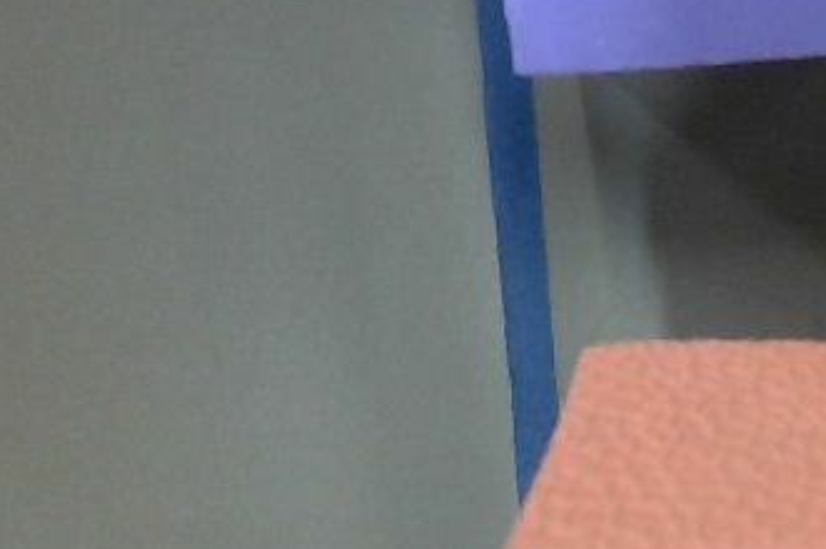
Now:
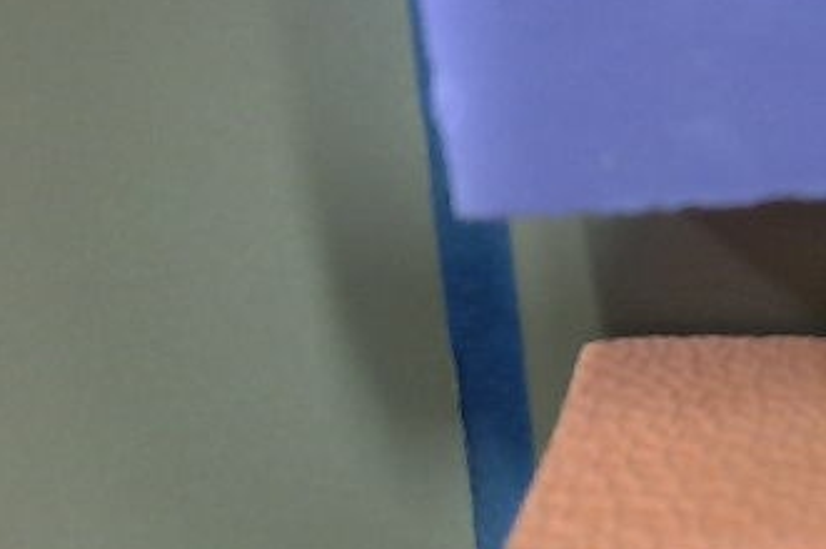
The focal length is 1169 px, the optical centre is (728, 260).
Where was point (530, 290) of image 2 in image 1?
[549, 169]
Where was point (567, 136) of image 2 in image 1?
[580, 24]
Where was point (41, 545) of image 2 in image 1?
[201, 350]
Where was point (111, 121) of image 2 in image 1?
[267, 48]
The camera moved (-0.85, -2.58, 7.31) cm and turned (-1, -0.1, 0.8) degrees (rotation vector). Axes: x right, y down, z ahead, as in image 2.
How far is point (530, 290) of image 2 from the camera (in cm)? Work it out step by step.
In image 1: (549, 169)
Lens distortion: small
Corrected for the turn = (549, 169) rotated by (1, 0.1, -0.8) degrees = (549, 151)
Parallax in y = 151 - 290 = -139 px
Pixels from centre = 151 - 260 = -109 px
Depth = (focal length × move down - pixels from centre × move ahead) / parallax = (1169 × (-2.58) - (-109) × 7.31) / (-139) = (-3016.02 - (-796.79)) / (-139) = -2219.23 / (-139) = 16.0 cm
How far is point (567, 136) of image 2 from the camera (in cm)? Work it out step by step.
In image 1: (580, 24)
Lens distortion: small
Corrected for the turn = (580, 24) rotated by (1, 0.1, -0.8) degrees = (578, 5)
Parallax in y = 5 - 136 = -131 px
Pixels from centre = 5 - 260 = -255 px
Depth = (focal length × move down - pixels from centre × move ahead) / parallax = (1169 × (-2.58) - (-255) × 7.31) / (-131) = (-3016.02 - (-1864.05)) / (-131) = -1151.97 / (-131) = 8.8 cm
